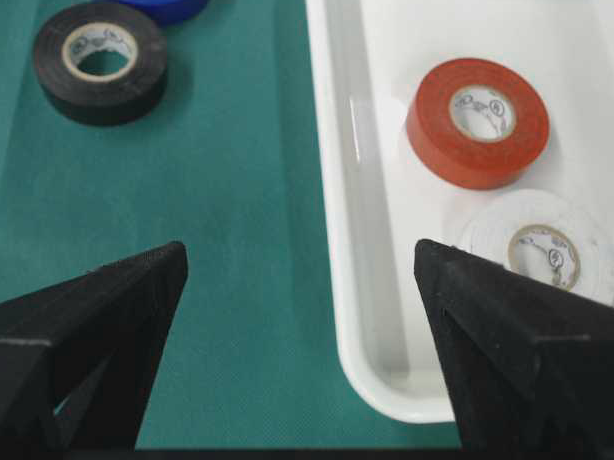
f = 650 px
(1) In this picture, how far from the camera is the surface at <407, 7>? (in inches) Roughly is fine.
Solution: Approximately 15in.
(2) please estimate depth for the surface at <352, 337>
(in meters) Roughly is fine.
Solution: It's 0.26m away.
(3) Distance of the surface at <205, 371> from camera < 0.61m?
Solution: Yes
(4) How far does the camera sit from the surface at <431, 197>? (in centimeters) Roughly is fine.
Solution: It's 34cm away.
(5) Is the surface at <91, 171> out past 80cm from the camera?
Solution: No
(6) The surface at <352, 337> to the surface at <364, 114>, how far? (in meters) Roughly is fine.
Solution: Around 0.14m, point to point.
